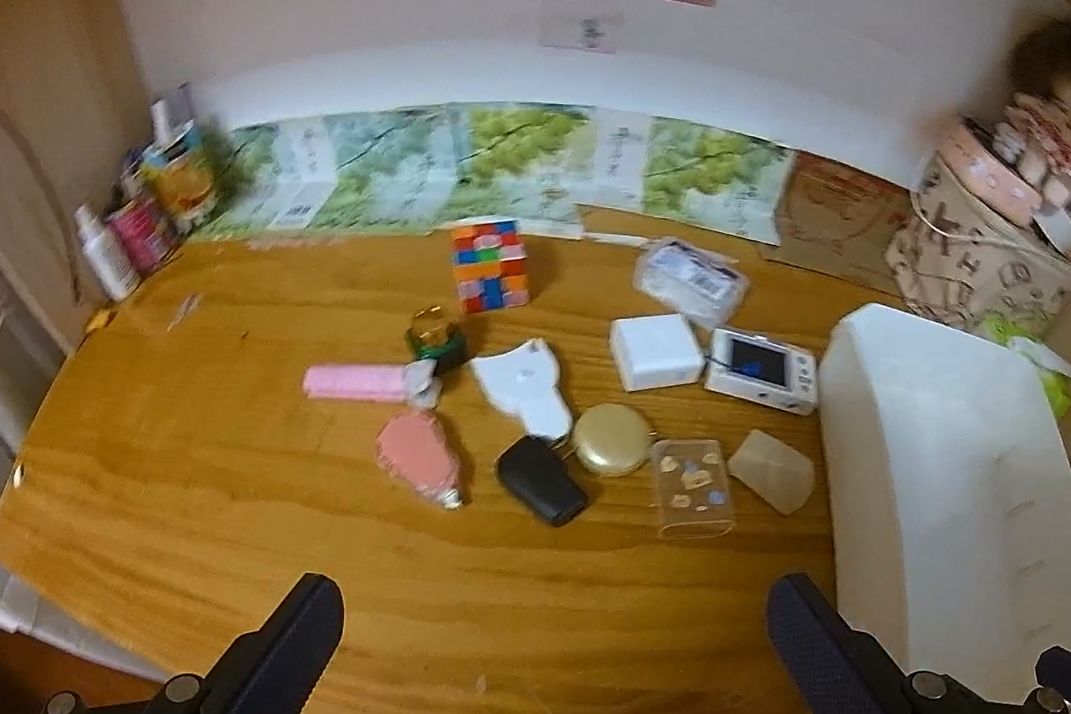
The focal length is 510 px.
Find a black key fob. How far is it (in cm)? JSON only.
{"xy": [542, 480], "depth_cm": 30.8}
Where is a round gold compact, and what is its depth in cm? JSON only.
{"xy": [612, 440], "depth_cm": 33.2}
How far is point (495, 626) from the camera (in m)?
0.28
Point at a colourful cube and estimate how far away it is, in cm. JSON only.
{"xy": [491, 267], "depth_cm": 37.2}
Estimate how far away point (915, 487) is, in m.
0.33
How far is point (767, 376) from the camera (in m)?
0.36
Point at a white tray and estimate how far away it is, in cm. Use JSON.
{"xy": [954, 476], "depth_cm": 33.8}
